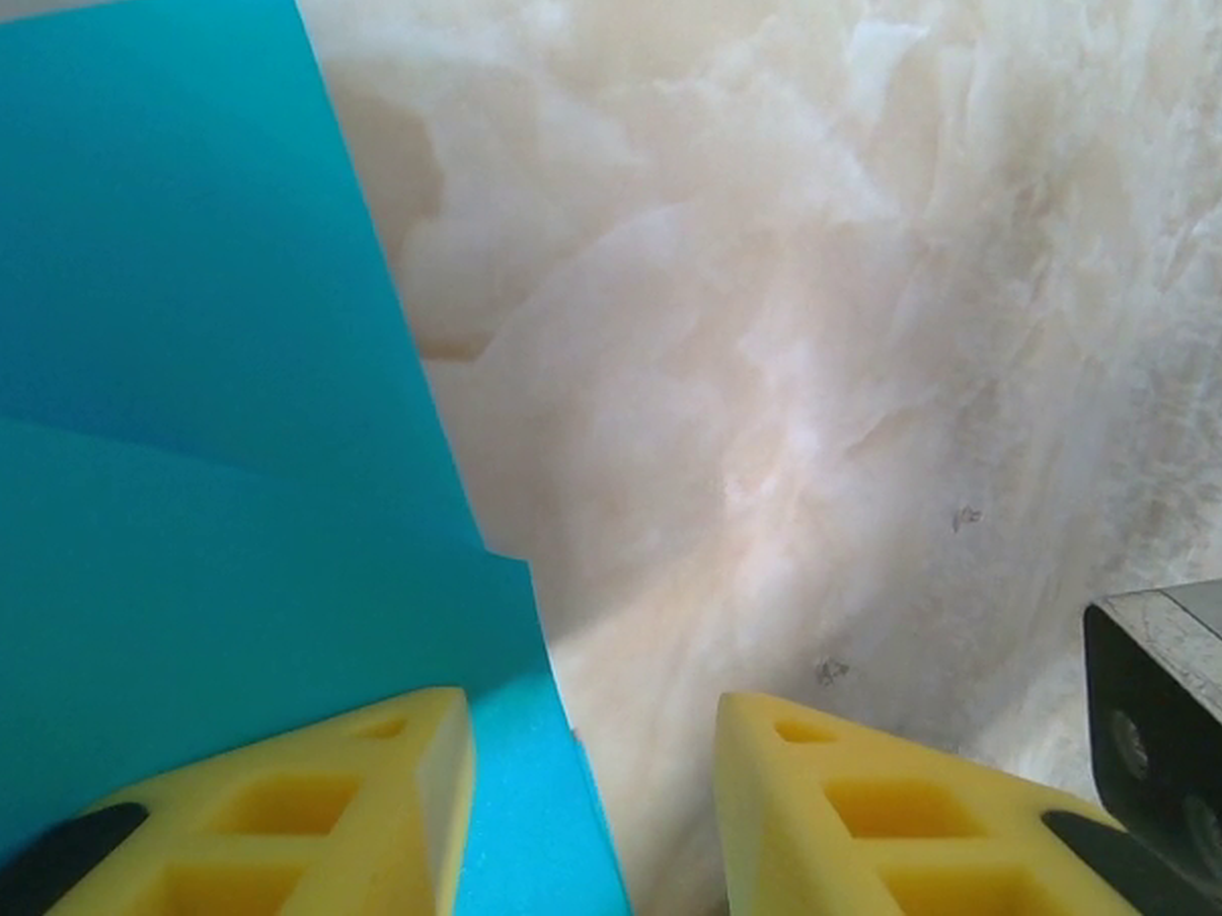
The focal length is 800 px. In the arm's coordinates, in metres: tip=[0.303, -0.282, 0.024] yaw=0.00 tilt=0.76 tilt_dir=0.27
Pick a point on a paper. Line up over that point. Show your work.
Paper: pixel (175, 452)
Going straight down, the gripper lands at: (535, 689)
Error right in the image ≈ -0.038 m
Error up in the image ≈ 0.039 m
Image right, in the arm's axes = (cos(yaw), sin(yaw)) = (cos(0.00), sin(0.00)) = (1.000, 0.000)
Image up, in the arm's axes = (-sin(yaw), cos(yaw)) = (0.000, 1.000)
Move = error right * image right + error up * image up = -0.038 * (1.000, 0.000) + 0.039 * (0.000, 1.000) = (-0.038, 0.039) m
Goal = tip + move = (0.303, -0.282) + (-0.038, 0.039) = (0.265, -0.243) m
Length of the move = sqrt((-0.038)^2 + 0.039^2) = 0.054 m
Lined up before the move (within 0.02 m)? 0.054 >= 0.02, so no
